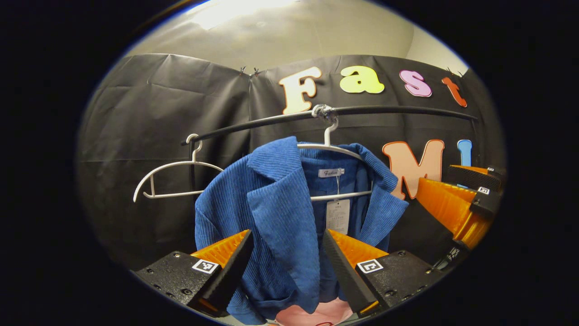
the blue ribbed corduroy jacket at (281, 212) / the spot at (283, 234) distance (metres) = 0.030
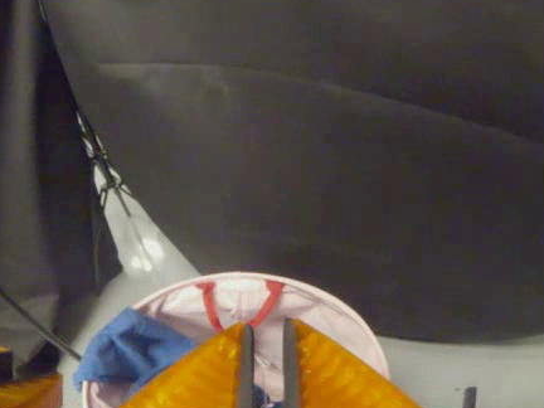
the spot at (302, 237) / the spot at (52, 108) distance (metres) = 0.463
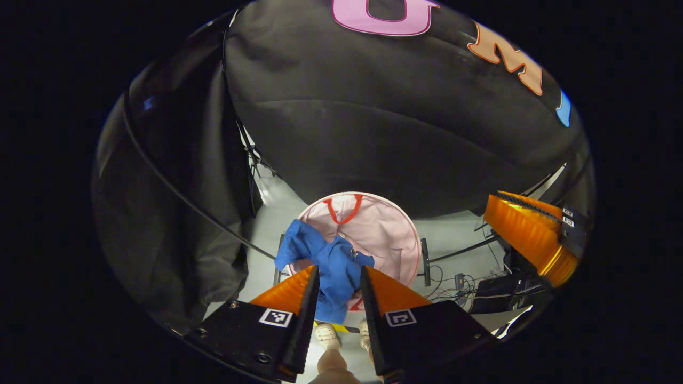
the spot at (219, 119) / the spot at (399, 182) distance (metres) = 0.632
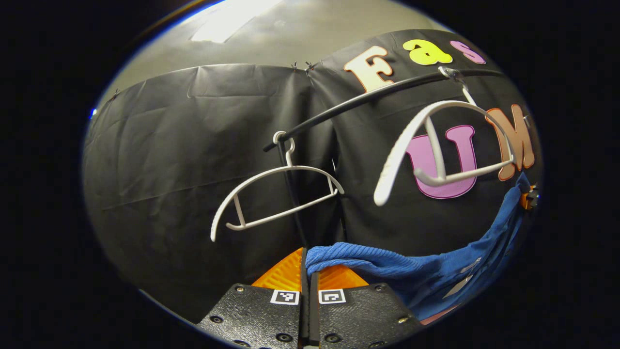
the black rail at (368, 97) / the blue knitted garment at (411, 271) distance (metres) = 0.272
